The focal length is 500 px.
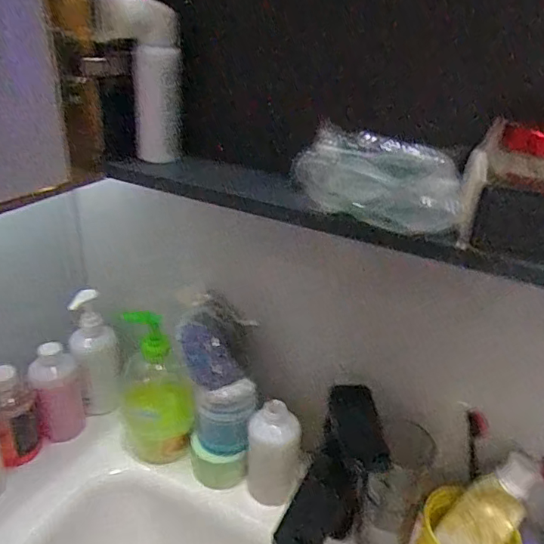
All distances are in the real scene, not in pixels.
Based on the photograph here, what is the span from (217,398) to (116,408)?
0.714 ft

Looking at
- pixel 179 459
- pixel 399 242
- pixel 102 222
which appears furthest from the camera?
pixel 179 459

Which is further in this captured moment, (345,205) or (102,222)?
(102,222)

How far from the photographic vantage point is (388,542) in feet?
1.72

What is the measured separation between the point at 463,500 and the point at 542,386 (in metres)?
0.15

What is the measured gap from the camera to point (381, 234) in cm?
36.9

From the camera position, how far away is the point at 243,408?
0.55 meters

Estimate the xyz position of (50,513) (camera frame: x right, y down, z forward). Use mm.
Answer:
(-262, 285, 594)

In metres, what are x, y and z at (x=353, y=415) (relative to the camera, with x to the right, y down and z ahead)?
(0.082, 0.144, 0.504)

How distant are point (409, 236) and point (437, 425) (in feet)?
1.13

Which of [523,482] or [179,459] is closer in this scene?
[523,482]

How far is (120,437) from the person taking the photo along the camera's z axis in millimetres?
640

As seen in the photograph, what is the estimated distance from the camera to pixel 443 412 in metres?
0.61

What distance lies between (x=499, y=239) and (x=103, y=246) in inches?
15.94

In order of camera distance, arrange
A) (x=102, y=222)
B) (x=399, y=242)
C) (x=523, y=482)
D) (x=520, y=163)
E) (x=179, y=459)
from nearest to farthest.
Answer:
1. (x=520, y=163)
2. (x=399, y=242)
3. (x=523, y=482)
4. (x=102, y=222)
5. (x=179, y=459)

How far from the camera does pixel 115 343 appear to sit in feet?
2.17

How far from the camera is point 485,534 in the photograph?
488mm

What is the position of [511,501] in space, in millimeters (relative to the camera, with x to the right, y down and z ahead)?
(224, 215, 472)

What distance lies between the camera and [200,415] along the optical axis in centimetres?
55.4

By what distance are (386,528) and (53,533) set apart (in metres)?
0.38

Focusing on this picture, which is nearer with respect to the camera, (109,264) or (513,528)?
(513,528)

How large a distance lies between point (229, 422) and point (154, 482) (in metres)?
0.14

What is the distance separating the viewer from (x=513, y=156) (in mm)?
323
